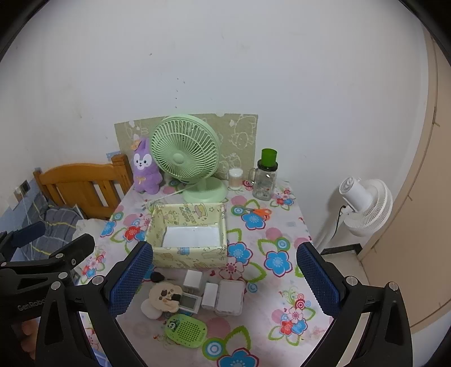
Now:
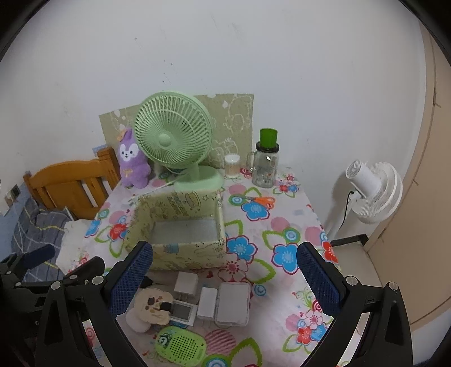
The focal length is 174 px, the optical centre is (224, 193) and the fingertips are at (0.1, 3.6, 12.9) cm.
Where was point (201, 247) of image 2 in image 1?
[207, 251]
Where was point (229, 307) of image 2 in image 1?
[227, 299]
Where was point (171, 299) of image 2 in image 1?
[180, 291]
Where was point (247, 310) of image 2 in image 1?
[241, 303]
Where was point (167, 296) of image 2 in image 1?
[178, 289]
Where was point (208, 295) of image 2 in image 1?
[211, 289]
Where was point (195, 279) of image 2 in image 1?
[200, 276]
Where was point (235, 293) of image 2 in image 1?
[232, 289]
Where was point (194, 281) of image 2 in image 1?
[200, 278]
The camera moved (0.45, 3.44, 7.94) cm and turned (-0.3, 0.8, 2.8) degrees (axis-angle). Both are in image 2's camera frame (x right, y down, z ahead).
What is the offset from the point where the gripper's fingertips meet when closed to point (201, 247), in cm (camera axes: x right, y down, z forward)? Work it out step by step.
Match in image 1: (207, 251)
Lens distortion: small
Corrected for the turn = (207, 251) rotated by (0.3, -0.8, -2.8) degrees = (207, 251)
Disparity in x = 207 - 201 = 6 px, too small to triangulate
Depth ≈ 29.5 cm
Right of the camera ≈ -4.0 cm
Down from the camera ≈ 9.5 cm
From the fingertips = (right, down, depth) - fingertips = (-4.0, 9.5, 29.5) - (0.1, 3.6, 12.9) = (-4.1, 5.9, 16.6) cm
Would closing now pinch that exact spot? no
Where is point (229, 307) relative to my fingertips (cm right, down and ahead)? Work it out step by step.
Match in image 1: (227, 299)
Lens distortion: too large to triangulate
Depth ≈ 26.0 cm
Right of the camera ≈ 1.0 cm
Down from the camera ≈ 20.1 cm
From the fingertips = (right, down, depth) - fingertips = (1.0, 20.1, 26.0) - (0.1, 3.6, 12.9) = (0.9, 16.5, 13.1) cm
Would closing now pinch that exact spot? no
